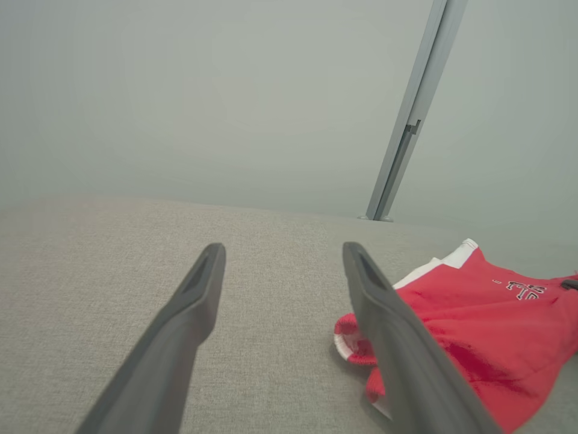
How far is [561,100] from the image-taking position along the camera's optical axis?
0.697m

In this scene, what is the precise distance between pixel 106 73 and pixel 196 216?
0.406 meters

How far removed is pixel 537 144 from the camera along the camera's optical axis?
2.444ft

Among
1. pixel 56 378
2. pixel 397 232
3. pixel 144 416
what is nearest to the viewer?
pixel 144 416

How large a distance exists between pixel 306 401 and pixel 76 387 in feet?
0.481

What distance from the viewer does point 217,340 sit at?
0.717 ft

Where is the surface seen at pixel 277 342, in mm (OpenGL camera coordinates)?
(-9, -98, -225)

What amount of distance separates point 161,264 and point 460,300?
0.292 meters

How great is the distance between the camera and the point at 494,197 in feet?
2.656

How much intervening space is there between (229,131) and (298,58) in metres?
0.208

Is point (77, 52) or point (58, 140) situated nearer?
point (77, 52)

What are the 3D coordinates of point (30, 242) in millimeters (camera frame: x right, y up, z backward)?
(-270, -26, -297)

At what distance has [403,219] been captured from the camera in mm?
827

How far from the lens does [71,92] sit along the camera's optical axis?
1.906 ft

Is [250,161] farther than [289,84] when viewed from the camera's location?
Yes

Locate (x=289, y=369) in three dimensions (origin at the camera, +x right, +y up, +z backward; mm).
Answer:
(1, -110, -206)

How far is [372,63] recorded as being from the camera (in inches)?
25.01

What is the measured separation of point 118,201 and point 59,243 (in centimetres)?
11.7

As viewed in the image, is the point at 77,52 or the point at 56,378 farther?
the point at 77,52

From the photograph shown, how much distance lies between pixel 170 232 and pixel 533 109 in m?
0.863

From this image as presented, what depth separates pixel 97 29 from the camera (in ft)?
1.780

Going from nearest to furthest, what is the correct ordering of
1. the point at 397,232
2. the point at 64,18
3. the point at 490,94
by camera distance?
the point at 397,232
the point at 64,18
the point at 490,94

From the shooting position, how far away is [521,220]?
0.847m
